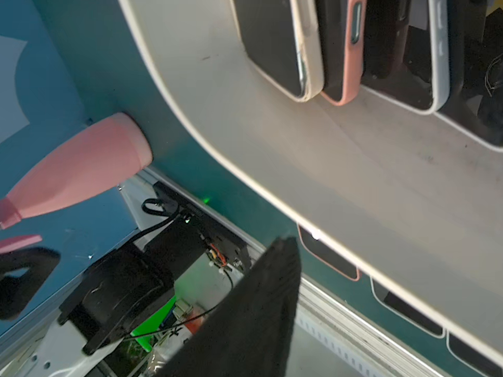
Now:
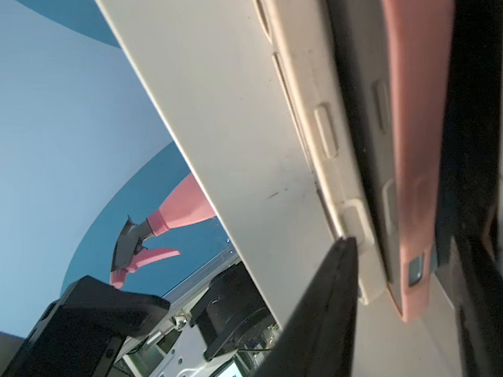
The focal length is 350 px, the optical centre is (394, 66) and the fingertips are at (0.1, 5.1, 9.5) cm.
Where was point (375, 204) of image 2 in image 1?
out of view
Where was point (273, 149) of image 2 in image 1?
[206, 15]
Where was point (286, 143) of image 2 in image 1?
[217, 11]
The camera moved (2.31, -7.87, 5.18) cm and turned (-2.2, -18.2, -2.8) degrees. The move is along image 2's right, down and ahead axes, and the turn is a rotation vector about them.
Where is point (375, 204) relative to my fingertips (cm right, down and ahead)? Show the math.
In image 1: out of view, so can't triangulate
Estimated depth: about 9.4 cm
Right of the camera: about -0.5 cm
Down from the camera: about 3.5 cm
Offset = (right, down, depth) - fingertips = (-0.5, 3.5, 9.4) - (0.1, 5.1, 9.5) = (-0.6, -1.6, -0.1) cm
If I closed now, would that point be between the fingertips? maybe
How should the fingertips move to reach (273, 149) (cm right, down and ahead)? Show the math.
In image 1: (206, 15)
Lens distortion: small
With the camera's turn undone = (206, 15) rotated by (2.2, 18.2, 2.8) degrees = (334, 2)
Parallax in y = 2 - 149 = -147 px
Pixels from centre = 2 - 66 = -64 px
Depth = (focal length * move down - pixels from centre * move ahead) / parallax = (350 * (-7.87) - (-64) * 5.18) / (-147) = (-2754.5 - (-331.52)) / (-147) = -2422.98 / (-147) = 16.5 cm
Right of the camera: about -5.7 cm
Down from the camera: about 3.7 cm
Offset = (right, down, depth) - fingertips = (-5.7, 3.7, 16.5) - (0.1, 5.1, 9.5) = (-5.8, -1.4, 7.0) cm
If I closed now, would that point be between the fingertips? no
